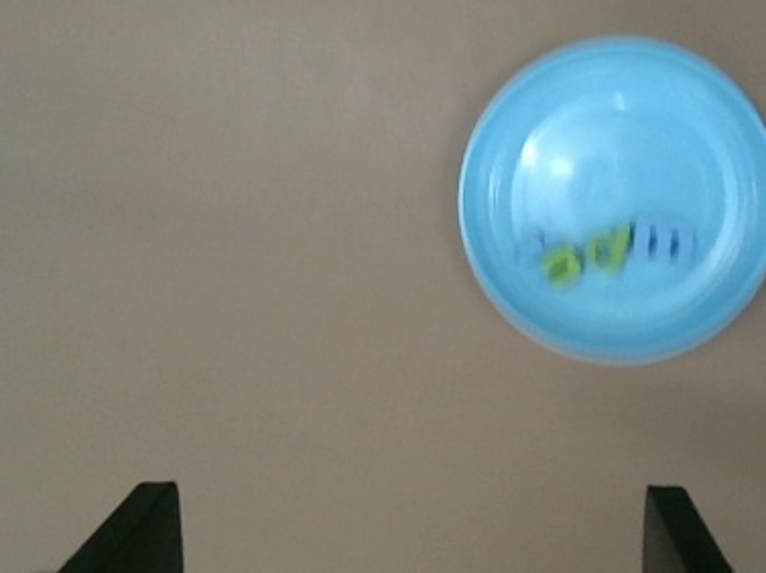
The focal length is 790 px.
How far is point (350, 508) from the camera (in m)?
0.566
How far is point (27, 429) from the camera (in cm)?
61.4
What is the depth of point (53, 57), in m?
0.592
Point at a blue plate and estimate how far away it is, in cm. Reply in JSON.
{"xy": [620, 177], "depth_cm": 51.3}
